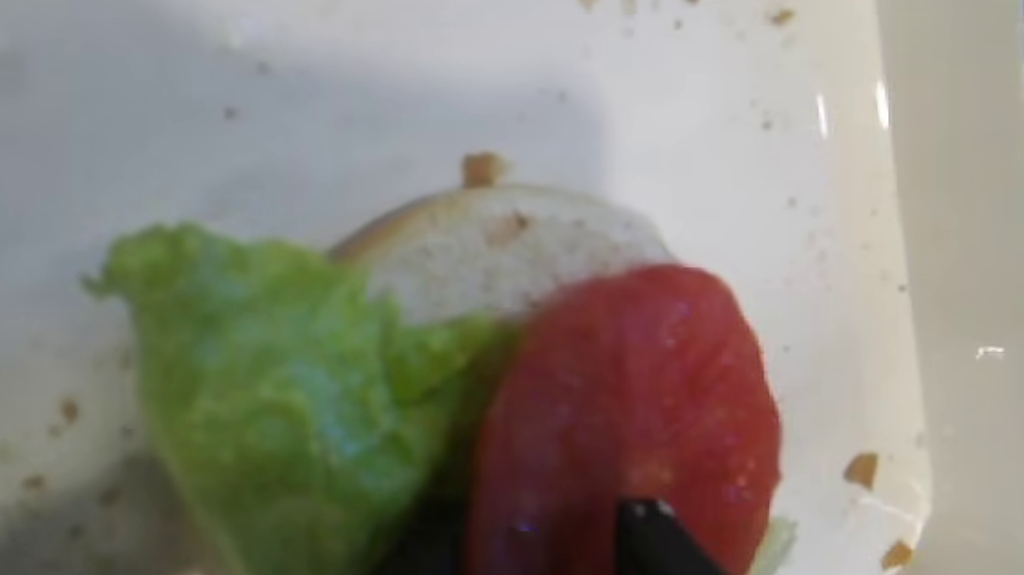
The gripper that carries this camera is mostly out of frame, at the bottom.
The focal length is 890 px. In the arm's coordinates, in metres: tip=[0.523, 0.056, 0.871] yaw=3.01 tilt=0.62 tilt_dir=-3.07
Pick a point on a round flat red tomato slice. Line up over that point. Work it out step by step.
Round flat red tomato slice: pixel (618, 480)
Where the gripper would land: (546, 564)
Offset right in the image ≈ 0.010 m
Offset up in the image ≈ 0.011 m
Image right, in the arm's axes = (cos(yaw), sin(yaw)) = (cos(3.01), sin(3.01)) = (-0.991, 0.131)
Image up, in the arm's axes = (-sin(yaw), cos(yaw)) = (-0.131, -0.991)
Move = offset right × image right + offset up × image up = 0.010 × (-0.991, 0.131) + 0.011 × (-0.131, -0.991) = (-0.011, -0.010) m
Goal = tip + move = (0.523, 0.056) + (-0.011, -0.010) = (0.512, 0.046) m
Length of the move = √((-0.011)² + (-0.010)²) = 0.015 m
Lined up already (within 0.02 m)? 0.015 < 0.02, so yes
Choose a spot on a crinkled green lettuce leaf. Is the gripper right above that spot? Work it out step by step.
Crinkled green lettuce leaf: pixel (273, 407)
Where the gripper would land: (546, 564)
Offset right in the image ≈ -0.033 m
Offset up in the image ≈ 0.027 m
Image right, in the arm's axes = (cos(yaw), sin(yaw)) = (cos(3.01), sin(3.01)) = (-0.991, 0.131)
Image up, in the arm's axes = (-sin(yaw), cos(yaw)) = (-0.131, -0.991)
Move = offset right × image right + offset up × image up = -0.033 × (-0.991, 0.131) + 0.027 × (-0.131, -0.991) = (0.029, -0.031) m
Goal = tip + move = (0.523, 0.056) + (0.029, -0.031) = (0.552, 0.025) m
Length of the move = √(0.029² + (-0.031)²) = 0.042 m
Lined up (within 0.02 m)? 0.042 ≥ 0.02, so no
